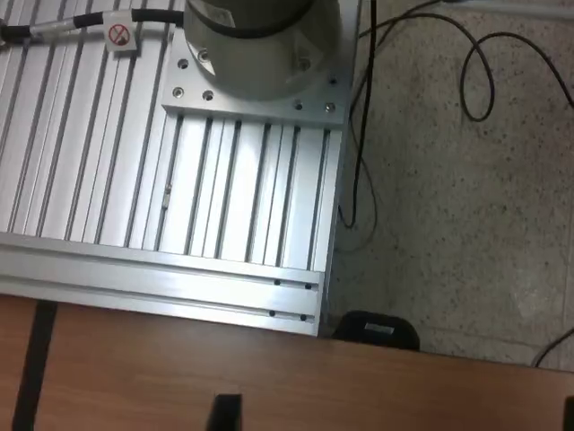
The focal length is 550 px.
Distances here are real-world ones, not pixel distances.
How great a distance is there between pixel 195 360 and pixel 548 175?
3.541ft

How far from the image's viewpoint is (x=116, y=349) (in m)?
0.572

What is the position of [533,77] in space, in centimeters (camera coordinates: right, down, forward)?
(61.5, -34.7, 137.9)

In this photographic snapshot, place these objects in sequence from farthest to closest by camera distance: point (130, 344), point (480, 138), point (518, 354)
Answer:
point (480, 138) → point (518, 354) → point (130, 344)

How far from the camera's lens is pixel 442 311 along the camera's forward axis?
128.0 cm

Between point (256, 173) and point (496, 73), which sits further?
point (496, 73)

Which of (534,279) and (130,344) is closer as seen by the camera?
(130,344)

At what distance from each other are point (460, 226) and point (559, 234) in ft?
0.734

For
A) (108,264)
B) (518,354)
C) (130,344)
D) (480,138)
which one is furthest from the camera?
(480,138)

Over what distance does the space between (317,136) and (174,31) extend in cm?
19.2

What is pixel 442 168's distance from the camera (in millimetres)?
1351

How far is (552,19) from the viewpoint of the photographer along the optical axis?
141.2 centimetres

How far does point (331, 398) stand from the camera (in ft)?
1.802

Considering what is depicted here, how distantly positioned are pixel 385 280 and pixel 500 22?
2.395 ft

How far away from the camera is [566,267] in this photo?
1281mm

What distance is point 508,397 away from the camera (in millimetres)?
538

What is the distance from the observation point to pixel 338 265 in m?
1.320

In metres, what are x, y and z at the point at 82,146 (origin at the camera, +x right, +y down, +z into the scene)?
(-0.212, -0.073, 0.574)

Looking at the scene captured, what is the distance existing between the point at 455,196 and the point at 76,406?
3.345 feet

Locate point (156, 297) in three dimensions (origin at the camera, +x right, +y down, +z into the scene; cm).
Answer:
(-12.4, 7.7, 52.8)

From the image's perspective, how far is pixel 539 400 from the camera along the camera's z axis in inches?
21.08

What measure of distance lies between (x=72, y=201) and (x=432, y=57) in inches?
43.68

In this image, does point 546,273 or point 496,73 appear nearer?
point 546,273
